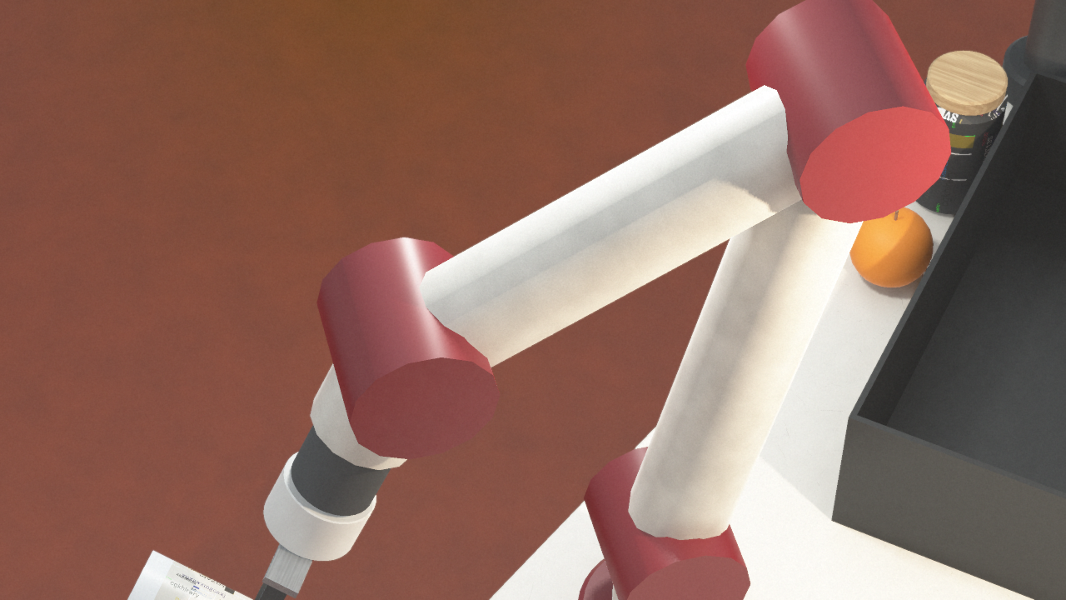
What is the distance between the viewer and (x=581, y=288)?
4.580 feet

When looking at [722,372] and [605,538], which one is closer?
[722,372]

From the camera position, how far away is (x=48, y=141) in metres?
3.030

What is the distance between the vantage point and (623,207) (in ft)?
4.540

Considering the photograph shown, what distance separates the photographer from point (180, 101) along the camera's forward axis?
3.080m

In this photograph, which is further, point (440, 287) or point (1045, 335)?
point (1045, 335)

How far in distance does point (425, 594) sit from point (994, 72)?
0.937 meters

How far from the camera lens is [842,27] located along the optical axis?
1368mm

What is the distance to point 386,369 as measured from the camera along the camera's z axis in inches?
54.55

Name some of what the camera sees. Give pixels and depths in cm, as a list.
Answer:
- jar (968, 119): 193.2 cm

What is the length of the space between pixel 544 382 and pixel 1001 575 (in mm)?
1074

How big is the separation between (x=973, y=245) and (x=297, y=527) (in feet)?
2.290

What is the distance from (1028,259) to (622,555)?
53.4 cm

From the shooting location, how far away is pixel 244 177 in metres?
2.992

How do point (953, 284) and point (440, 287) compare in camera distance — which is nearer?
point (440, 287)

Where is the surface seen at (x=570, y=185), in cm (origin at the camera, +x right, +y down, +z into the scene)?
(4.6, -13.9, 298.7)

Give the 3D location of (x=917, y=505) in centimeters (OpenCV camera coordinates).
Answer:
(27.3, 14.6, 174.9)

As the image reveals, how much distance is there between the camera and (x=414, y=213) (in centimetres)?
295.3
